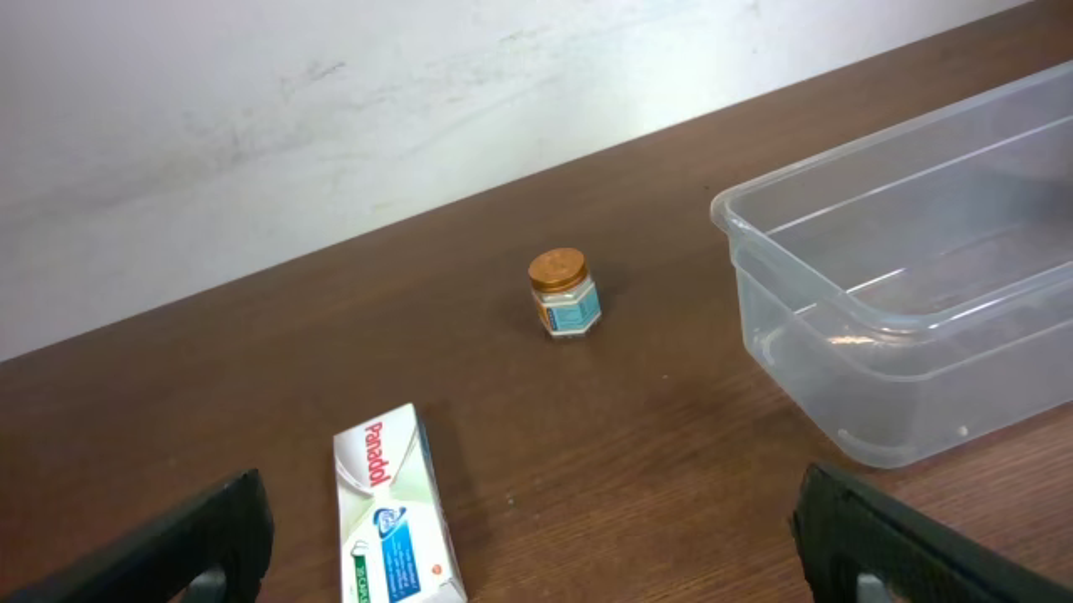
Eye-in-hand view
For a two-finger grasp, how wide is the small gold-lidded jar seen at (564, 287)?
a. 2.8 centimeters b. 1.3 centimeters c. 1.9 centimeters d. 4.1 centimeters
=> d.
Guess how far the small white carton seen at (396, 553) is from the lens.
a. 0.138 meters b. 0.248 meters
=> b.
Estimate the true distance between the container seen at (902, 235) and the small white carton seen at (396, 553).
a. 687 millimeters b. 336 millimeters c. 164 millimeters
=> b.
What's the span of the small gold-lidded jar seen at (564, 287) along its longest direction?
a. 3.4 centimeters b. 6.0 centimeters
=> b.
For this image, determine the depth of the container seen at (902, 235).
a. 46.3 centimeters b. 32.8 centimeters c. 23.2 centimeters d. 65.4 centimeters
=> b.
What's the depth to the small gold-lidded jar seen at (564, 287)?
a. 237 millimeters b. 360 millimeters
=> b.
